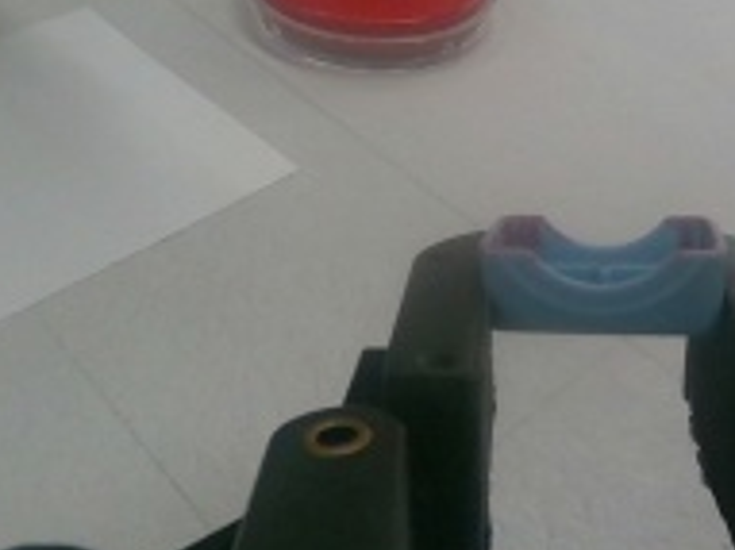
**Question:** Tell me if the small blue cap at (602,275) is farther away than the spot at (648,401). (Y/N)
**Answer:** N

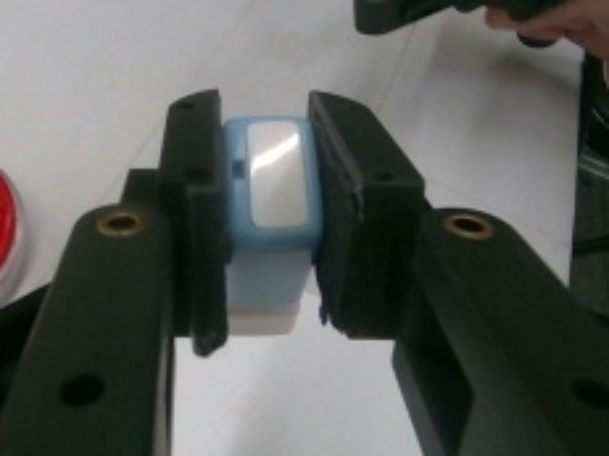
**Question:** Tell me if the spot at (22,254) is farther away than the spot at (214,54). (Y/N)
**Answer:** N

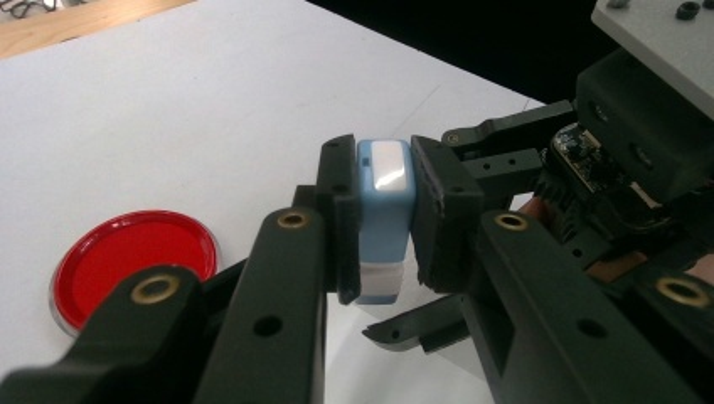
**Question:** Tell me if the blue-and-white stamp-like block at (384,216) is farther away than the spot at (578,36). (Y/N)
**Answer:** N

